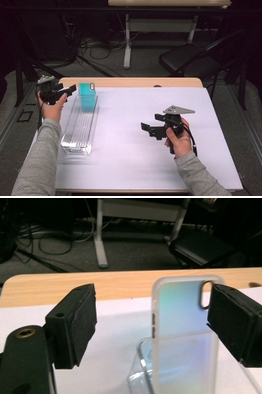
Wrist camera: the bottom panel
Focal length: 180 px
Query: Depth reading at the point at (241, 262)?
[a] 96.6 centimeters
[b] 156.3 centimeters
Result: a
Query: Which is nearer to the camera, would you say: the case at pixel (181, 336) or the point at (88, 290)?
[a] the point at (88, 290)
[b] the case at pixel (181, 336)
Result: a
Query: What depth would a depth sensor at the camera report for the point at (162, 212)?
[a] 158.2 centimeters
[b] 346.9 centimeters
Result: a
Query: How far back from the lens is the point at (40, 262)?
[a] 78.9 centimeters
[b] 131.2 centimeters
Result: b
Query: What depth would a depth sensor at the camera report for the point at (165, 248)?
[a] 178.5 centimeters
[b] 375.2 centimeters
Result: a
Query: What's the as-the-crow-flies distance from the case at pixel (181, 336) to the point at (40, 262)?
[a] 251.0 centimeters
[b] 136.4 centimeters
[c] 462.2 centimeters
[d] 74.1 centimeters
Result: b
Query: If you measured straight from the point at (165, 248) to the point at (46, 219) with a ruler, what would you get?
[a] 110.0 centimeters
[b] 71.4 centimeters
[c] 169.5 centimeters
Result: a
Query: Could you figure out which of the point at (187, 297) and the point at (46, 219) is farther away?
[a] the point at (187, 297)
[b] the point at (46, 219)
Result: b
